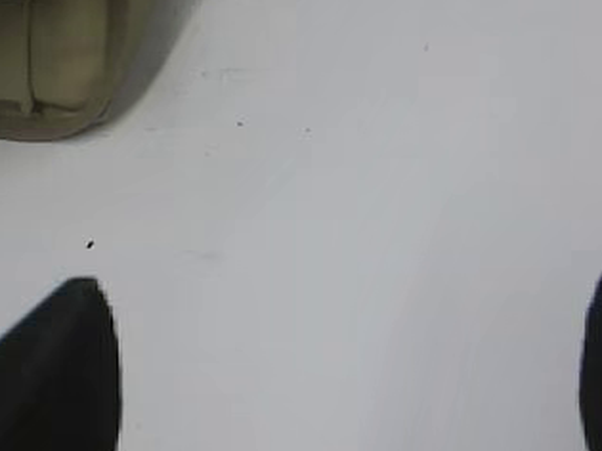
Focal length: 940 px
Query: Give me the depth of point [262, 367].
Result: 36cm or so.
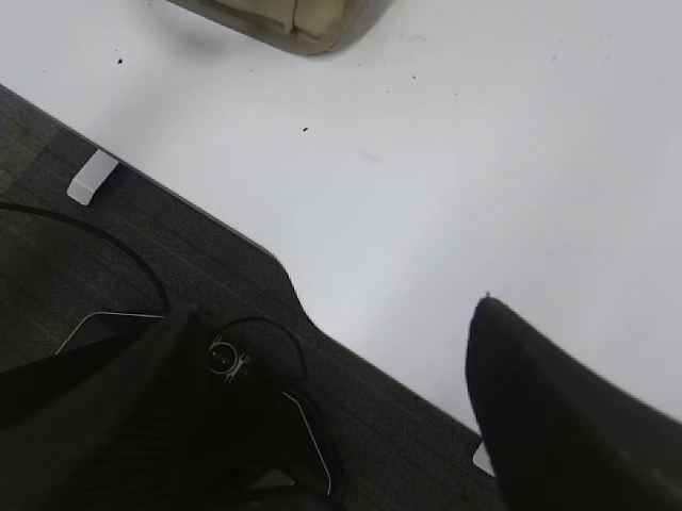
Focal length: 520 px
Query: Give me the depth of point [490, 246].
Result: 32cm or so.
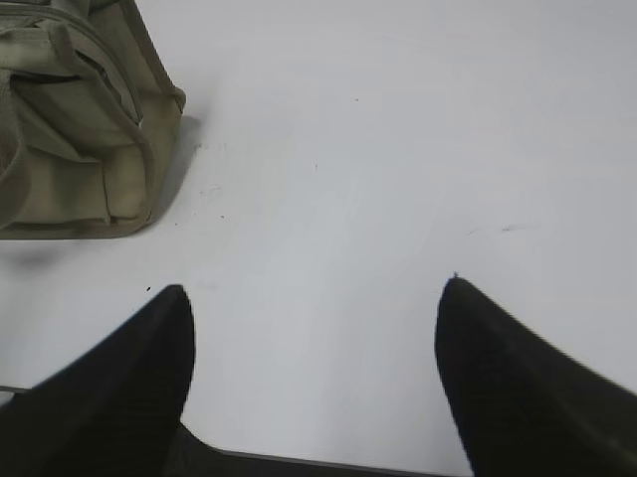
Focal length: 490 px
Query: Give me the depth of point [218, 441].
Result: 31cm or so.
